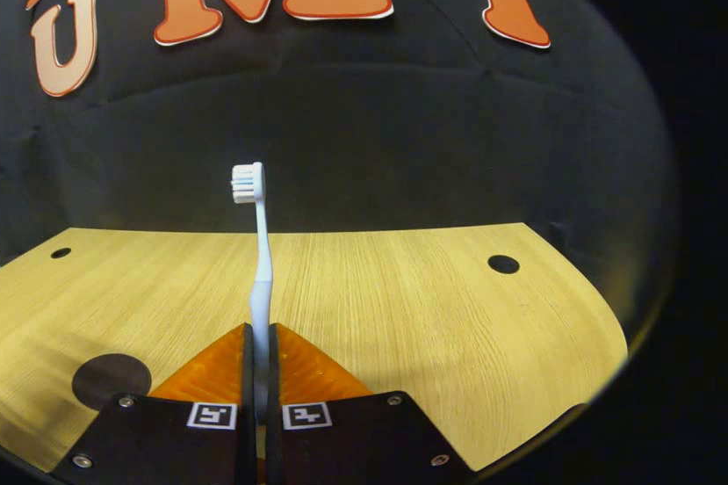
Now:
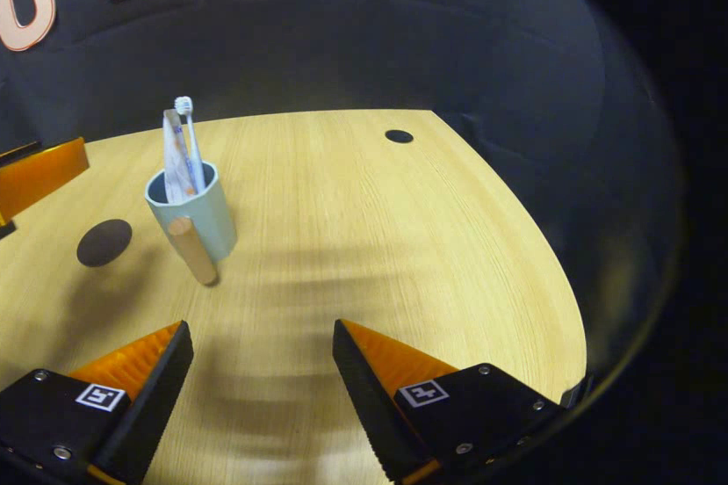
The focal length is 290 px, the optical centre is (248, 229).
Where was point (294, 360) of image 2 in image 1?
out of view
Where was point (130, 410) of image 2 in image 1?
on the gripper
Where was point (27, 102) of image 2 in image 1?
[56, 163]
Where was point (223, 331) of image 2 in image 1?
out of view
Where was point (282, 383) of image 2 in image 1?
out of view
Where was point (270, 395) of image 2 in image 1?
out of view
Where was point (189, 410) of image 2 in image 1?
out of view
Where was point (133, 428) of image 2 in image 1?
on the gripper
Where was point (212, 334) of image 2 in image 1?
out of view
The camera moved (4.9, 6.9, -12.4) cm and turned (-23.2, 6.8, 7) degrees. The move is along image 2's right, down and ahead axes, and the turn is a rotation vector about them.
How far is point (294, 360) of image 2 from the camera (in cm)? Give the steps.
Match in image 1: out of view, so can't triangulate
Depth by eye ≈ 20.2 cm
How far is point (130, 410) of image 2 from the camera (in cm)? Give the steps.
Match in image 1: it moves with the camera, so can't triangulate
Depth by eye ≈ 7.0 cm
